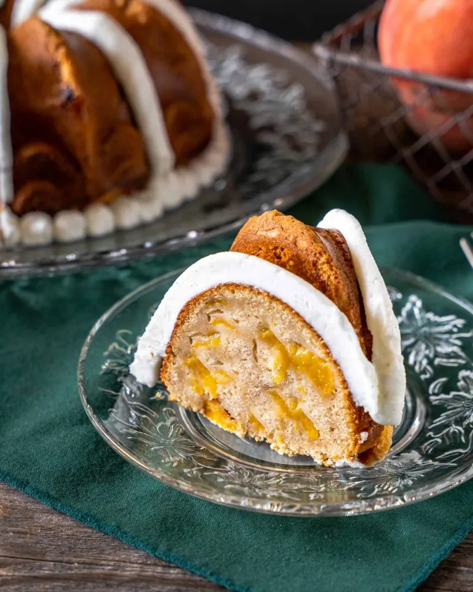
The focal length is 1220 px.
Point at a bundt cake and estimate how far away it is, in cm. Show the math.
Location: (283, 340)
Endpoints: (170, 291), (404, 392)
Apparent size = sqrt((404 - 170)^2 + (392 - 291)^2) = 255 px
Physical size ≈ 9.5 cm
Distance = focal length * physical size / apparent size = 1220 * 9.5 / 255 = 45.5 cm
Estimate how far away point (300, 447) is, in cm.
46.2
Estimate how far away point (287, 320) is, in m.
0.445
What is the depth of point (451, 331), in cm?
52.7
